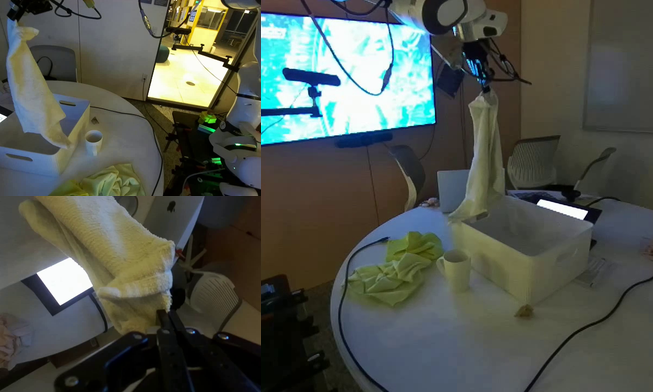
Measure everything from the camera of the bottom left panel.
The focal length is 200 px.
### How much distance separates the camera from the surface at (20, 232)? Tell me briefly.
The camera is 22.5 inches from the surface at (20, 232).

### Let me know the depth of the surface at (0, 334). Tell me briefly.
Looks like 28.9 inches.

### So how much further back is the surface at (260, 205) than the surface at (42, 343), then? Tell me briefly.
I'd say 21.3 inches.

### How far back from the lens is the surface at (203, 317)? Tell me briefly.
The surface at (203, 317) sits about 75.7 inches away.

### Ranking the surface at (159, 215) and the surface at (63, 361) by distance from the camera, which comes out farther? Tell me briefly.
That would be the surface at (63, 361).

